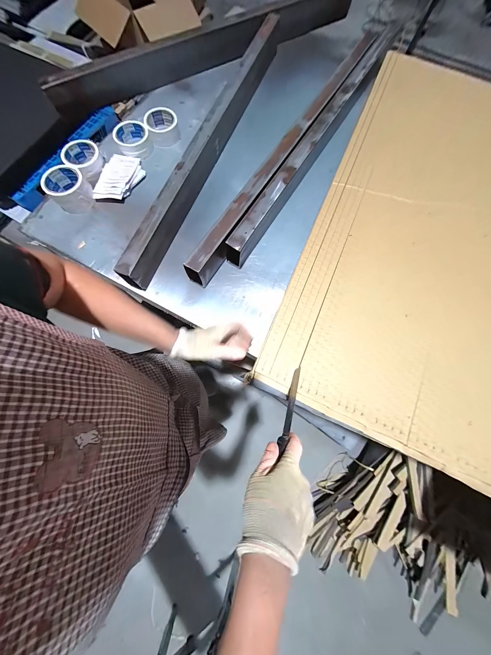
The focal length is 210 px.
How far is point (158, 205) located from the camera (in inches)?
19.30

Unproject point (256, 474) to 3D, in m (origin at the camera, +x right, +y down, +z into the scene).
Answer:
(0.014, 0.188, 0.274)

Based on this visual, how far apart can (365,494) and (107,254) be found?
1.48m

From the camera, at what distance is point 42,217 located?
571mm

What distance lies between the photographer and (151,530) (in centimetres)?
27.8

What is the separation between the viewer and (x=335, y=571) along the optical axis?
154.3 cm

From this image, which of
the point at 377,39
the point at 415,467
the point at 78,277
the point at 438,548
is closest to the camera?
the point at 78,277

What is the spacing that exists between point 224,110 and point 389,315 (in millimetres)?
698

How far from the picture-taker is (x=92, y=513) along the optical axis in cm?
18.3

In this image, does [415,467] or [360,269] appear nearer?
[360,269]

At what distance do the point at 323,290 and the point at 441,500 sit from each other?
4.189 ft

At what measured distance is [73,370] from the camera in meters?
0.20

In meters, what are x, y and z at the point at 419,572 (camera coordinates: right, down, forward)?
(0.900, 1.267, 1.103)

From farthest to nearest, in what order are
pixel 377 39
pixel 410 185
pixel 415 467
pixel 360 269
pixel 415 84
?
pixel 415 467 → pixel 377 39 → pixel 415 84 → pixel 410 185 → pixel 360 269

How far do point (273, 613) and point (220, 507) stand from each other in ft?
4.27

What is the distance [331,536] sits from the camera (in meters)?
1.12

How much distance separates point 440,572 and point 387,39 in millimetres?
2251

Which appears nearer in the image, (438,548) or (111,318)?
(111,318)

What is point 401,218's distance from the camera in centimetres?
49.3

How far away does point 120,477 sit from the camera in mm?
214

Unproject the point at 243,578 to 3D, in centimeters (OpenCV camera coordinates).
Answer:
(-0.1, 23.4, 19.9)

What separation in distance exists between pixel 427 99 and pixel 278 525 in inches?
37.37

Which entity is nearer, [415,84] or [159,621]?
[415,84]
